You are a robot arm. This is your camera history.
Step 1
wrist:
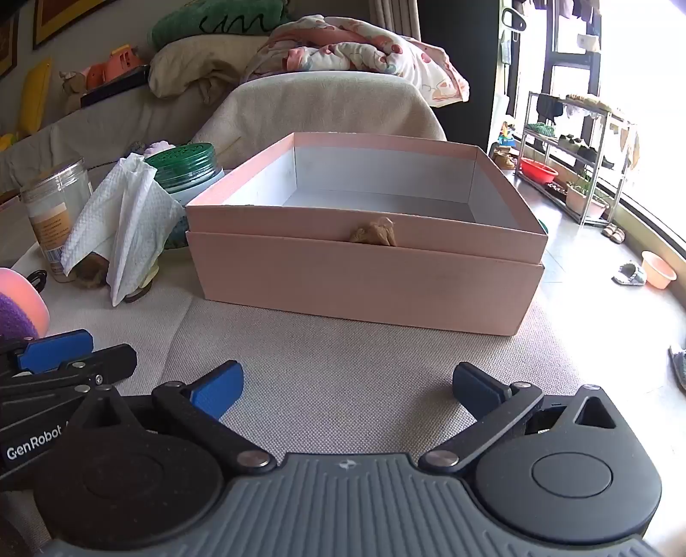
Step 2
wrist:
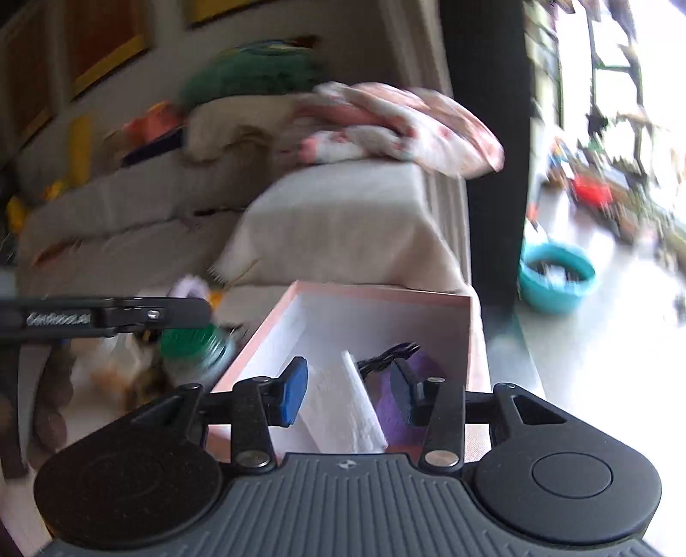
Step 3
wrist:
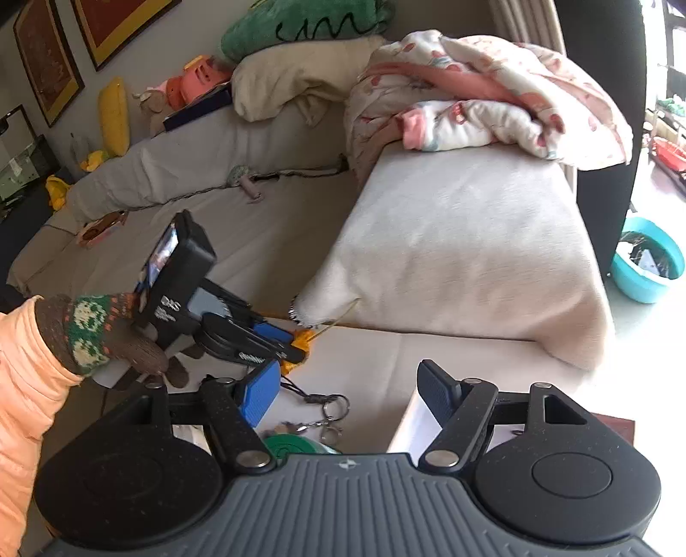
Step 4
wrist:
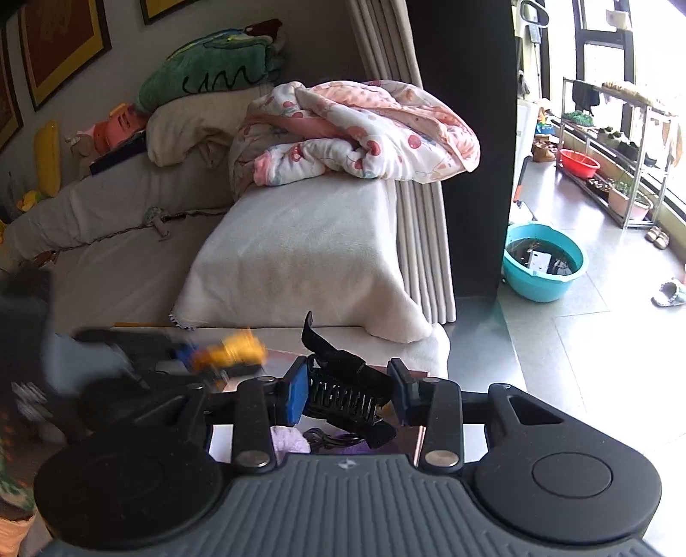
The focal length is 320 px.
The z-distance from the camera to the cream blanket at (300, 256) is 34.5 centimetres.
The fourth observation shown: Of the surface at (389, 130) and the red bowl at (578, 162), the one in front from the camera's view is the surface at (389, 130).
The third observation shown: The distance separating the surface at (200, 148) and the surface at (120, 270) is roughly 48.7 centimetres.
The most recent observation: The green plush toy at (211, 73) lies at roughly 67.5 centimetres from the camera.
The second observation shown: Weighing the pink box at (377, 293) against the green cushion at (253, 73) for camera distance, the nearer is the pink box.
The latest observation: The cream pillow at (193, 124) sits 73.9 centimetres from the camera.
